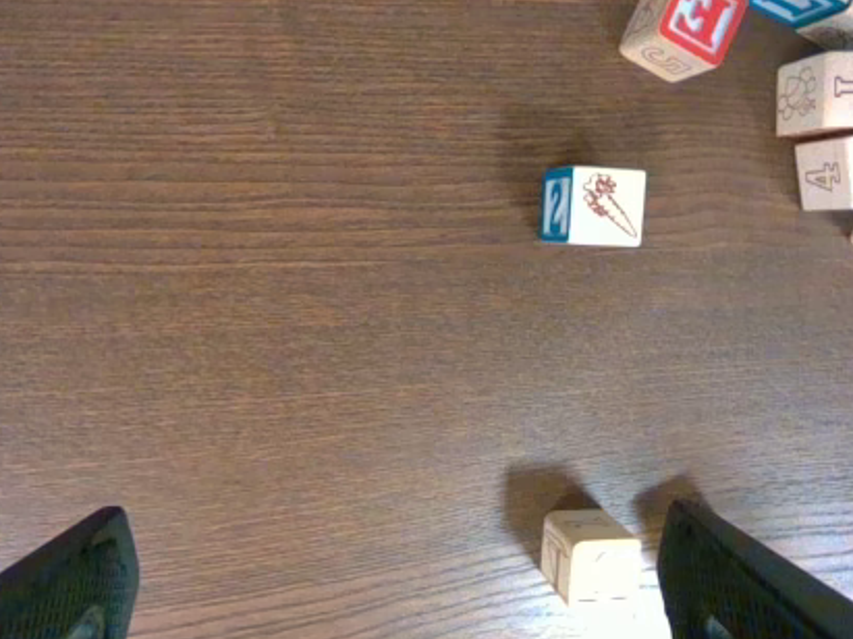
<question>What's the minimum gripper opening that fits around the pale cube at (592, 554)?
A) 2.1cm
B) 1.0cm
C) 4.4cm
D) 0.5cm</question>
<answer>C) 4.4cm</answer>
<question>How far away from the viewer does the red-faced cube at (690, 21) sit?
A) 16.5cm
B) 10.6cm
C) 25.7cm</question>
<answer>C) 25.7cm</answer>
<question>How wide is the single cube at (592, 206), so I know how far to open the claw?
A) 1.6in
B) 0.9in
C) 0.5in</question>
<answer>A) 1.6in</answer>
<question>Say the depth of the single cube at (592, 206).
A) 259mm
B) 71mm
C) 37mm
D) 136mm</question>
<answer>A) 259mm</answer>
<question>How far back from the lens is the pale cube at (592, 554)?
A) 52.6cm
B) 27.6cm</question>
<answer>B) 27.6cm</answer>
